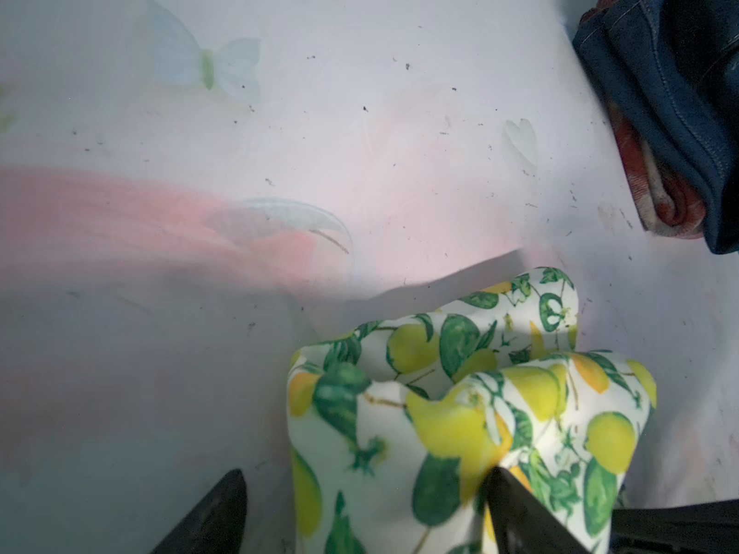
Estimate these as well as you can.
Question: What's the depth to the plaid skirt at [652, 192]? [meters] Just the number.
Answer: 0.284

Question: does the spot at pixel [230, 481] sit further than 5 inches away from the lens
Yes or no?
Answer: no

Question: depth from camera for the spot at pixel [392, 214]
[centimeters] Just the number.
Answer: 15.2

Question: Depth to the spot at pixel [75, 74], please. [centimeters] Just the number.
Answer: 10.4

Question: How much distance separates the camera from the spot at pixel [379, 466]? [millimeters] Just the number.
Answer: 74

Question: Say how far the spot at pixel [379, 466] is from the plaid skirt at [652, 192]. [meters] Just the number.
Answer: 0.342

